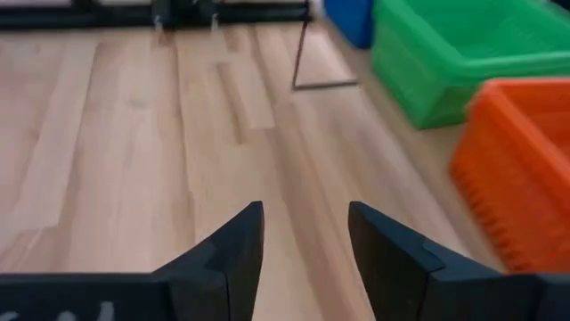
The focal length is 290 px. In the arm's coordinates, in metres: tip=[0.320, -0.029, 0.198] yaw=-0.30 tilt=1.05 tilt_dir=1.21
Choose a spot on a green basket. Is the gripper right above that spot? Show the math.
Green basket: at (438, 74)
Spot straight below the gripper: below the image
Error right in the image ≈ 0.097 m
Error up in the image ≈ 0.118 m
Image right, in the arm's axes = (cos(yaw), sin(yaw)) = (cos(-0.30), sin(-0.30)) = (0.955, -0.296)
Image up, in the arm's axes = (-sin(yaw), cos(yaw)) = (0.296, 0.955)
Move = error right · image right + error up · image up = 0.097 · (0.955, -0.296) + 0.118 · (0.296, 0.955) = (0.128, 0.084) m
New position = tip + move = (0.320, -0.029) + (0.128, 0.084) = (0.448, 0.055) m
Length of the move = √(0.128² + 0.084²) = 0.153 m
Lined up (within 0.02 m)? 0.153 ≥ 0.02, so no
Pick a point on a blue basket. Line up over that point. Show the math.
Blue basket: at (353, 16)
Spot straight below the gripper: below the image
Error right in the image ≈ 0.062 m
Error up in the image ≈ 0.246 m
Image right, in the arm's axes = (cos(yaw), sin(yaw)) = (cos(-0.30), sin(-0.30)) = (0.955, -0.296)
Image up, in the arm's axes = (-sin(yaw), cos(yaw)) = (0.296, 0.955)
Move = error right · image right + error up · image up = 0.062 · (0.955, -0.296) + 0.246 · (0.296, 0.955) = (0.132, 0.217) m
New position = tip + move = (0.320, -0.029) + (0.132, 0.217) = (0.452, 0.188) m
Length of the move = √(0.132² + 0.217²) = 0.254 m
Already lined up (within 0.02 m)? 0.254 ≥ 0.02, so no
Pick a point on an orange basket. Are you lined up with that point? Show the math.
Orange basket: at (509, 169)
Spot straight below the gripper: below the image
Error right in the image ≈ 0.118 m
Error up in the image ≈ 0.044 m
Image right, in the arm's axes = (cos(yaw), sin(yaw)) = (cos(-0.30), sin(-0.30)) = (0.955, -0.296)
Image up, in the arm's axes = (-sin(yaw), cos(yaw)) = (0.296, 0.955)
Move = error right · image right + error up · image up = 0.118 · (0.955, -0.296) + 0.044 · (0.296, 0.955) = (0.126, 0.007) m
New position = tip + move = (0.320, -0.029) + (0.126, 0.007) = (0.446, -0.022) m
Length of the move = √(0.126² + 0.007²) = 0.126 m
Lined up (within 0.02 m)? 0.126 ≥ 0.02, so no
